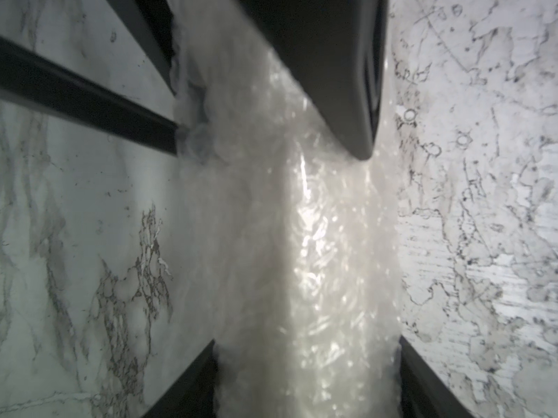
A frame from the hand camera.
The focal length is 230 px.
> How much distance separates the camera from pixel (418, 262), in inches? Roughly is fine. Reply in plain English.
Measured from the camera, pixel (418, 262) is 4 in away.
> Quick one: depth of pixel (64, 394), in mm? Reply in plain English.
The distance from the camera to pixel (64, 394) is 172 mm.
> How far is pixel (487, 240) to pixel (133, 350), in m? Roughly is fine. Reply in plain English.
Straight-line distance, pixel (487, 240) to pixel (133, 350): 0.21 m.
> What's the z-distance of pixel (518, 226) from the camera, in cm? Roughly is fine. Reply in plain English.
In this image, the depth of pixel (518, 226) is roughly 9 cm.
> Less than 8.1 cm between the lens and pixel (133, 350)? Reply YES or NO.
NO.
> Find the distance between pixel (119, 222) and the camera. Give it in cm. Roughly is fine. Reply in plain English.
The camera is separated from pixel (119, 222) by 16 cm.
